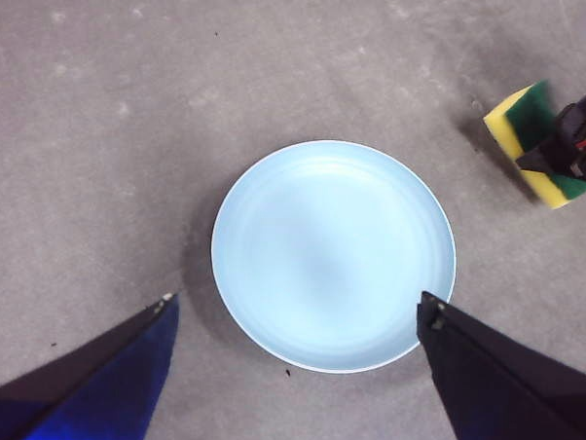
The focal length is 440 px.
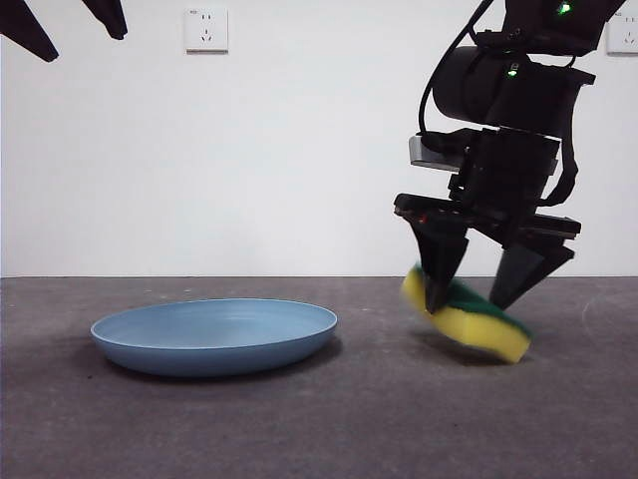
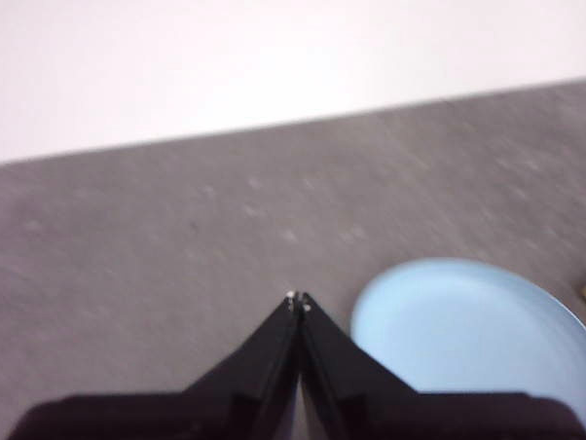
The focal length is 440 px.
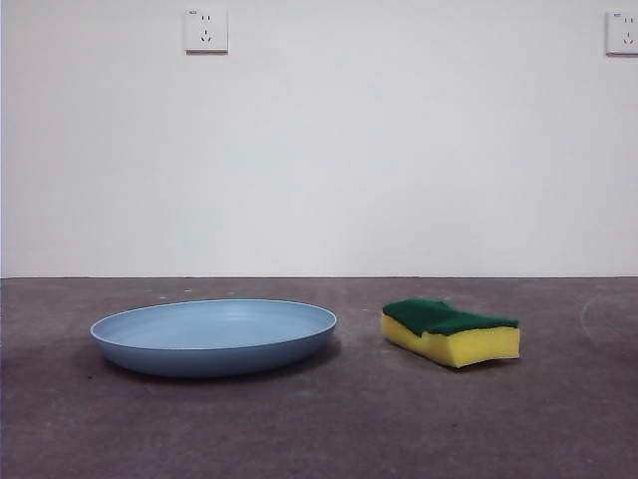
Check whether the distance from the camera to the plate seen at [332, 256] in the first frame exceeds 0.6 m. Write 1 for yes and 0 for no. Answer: 0
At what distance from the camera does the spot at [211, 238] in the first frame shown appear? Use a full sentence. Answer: The spot at [211, 238] in the first frame shown has a depth from the camera of 0.388 m.
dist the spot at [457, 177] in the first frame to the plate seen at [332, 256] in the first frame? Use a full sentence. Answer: The plate seen at [332, 256] in the first frame lies at a distance from the spot at [457, 177] in the first frame of about 0.151 m.
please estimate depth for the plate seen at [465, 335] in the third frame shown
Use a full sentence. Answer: Measured from the camera, the plate seen at [465, 335] in the third frame shown is 0.403 m away.
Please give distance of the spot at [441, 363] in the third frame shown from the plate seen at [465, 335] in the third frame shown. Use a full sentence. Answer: Going straight from the spot at [441, 363] in the third frame shown to the plate seen at [465, 335] in the third frame shown covers 0.041 m.
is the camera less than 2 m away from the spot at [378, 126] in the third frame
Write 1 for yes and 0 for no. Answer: 1
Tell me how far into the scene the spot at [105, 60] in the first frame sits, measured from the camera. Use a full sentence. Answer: The spot at [105, 60] in the first frame sits 0.459 m from the camera.
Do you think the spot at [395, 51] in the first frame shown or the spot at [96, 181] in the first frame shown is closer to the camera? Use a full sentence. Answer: Comparing how far the spot at [395, 51] in the first frame shown and the spot at [96, 181] in the first frame shown are from the camera, the nearer is the spot at [96, 181] in the first frame shown.
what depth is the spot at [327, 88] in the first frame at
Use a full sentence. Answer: The range from the camera to the spot at [327, 88] in the first frame is 0.460 m.
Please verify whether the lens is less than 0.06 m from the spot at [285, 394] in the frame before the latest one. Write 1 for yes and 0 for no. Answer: 0
